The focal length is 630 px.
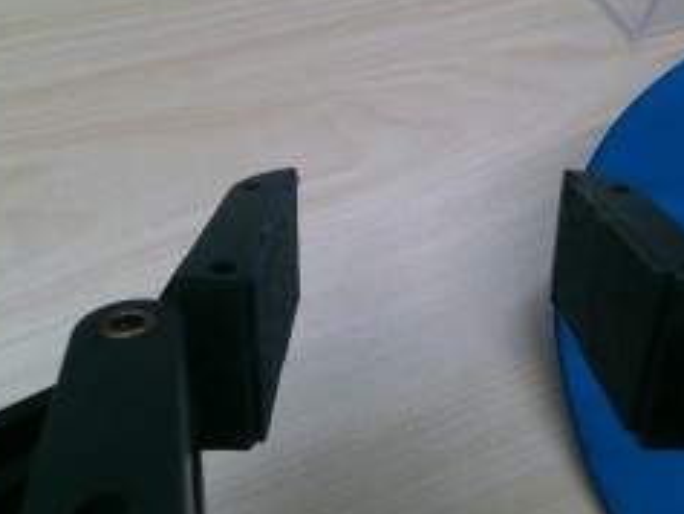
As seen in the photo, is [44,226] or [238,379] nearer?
[238,379]

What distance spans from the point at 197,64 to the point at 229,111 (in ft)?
0.075

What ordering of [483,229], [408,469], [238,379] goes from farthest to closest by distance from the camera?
[483,229] → [408,469] → [238,379]

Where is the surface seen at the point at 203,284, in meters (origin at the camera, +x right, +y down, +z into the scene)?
(-0.017, 0.003, 0.077)

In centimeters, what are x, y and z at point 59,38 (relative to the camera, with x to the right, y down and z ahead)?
(-9.0, -7.0, 20.3)

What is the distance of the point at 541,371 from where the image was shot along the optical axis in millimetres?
148

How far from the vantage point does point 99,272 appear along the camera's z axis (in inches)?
6.35

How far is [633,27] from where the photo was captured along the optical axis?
0.665ft

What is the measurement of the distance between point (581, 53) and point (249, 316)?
0.556ft

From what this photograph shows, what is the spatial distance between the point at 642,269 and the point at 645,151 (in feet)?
0.221

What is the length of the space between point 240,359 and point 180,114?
0.125 m

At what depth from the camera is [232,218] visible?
0.304 feet

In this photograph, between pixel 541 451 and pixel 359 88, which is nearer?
pixel 541 451

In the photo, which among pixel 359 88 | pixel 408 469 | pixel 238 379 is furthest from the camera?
pixel 359 88

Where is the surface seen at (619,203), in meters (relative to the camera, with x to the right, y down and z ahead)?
(0.042, -0.008, 0.092)

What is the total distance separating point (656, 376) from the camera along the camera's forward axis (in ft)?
0.258

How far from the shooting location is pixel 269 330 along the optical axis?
87mm

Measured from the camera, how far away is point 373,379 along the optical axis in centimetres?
14.7

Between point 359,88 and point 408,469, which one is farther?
point 359,88

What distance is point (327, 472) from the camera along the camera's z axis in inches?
5.40

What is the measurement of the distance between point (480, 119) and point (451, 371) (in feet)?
0.262

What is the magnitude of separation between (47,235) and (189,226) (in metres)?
0.036

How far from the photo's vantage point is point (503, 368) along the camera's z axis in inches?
5.82
